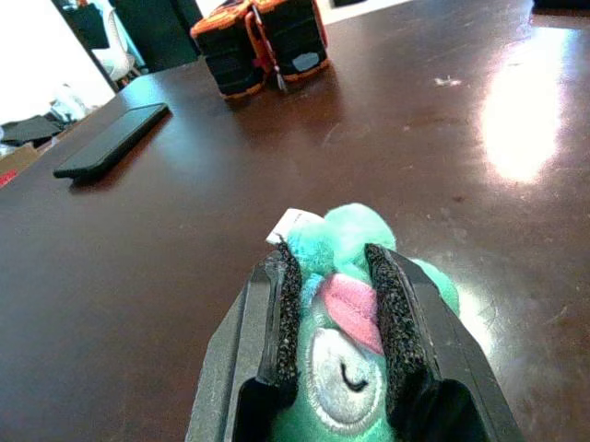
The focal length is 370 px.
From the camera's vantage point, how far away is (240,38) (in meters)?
0.381

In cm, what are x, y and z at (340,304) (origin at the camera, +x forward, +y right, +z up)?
(9.8, 1.2, -2.3)

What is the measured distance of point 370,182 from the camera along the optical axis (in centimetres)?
21.7

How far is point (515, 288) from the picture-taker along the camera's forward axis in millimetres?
137

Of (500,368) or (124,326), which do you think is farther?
(124,326)

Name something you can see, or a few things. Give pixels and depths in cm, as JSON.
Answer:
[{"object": "green plush keychain", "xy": [347, 367], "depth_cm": 8.6}]

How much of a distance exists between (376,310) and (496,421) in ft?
0.120

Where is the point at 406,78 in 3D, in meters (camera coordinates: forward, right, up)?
(0.304, 0.090, 0.114)

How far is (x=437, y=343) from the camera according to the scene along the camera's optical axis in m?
0.073

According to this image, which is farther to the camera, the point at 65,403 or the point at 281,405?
the point at 65,403

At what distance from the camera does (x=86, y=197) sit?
1.167 feet

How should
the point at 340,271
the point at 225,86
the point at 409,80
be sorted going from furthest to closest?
the point at 225,86
the point at 409,80
the point at 340,271

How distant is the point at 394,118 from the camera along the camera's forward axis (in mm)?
263

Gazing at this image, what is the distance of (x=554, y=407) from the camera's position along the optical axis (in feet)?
0.350

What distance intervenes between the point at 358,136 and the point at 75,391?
220 millimetres

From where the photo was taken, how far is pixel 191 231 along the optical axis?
244mm

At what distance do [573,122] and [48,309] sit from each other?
32.5cm

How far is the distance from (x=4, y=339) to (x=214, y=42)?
12.35 inches
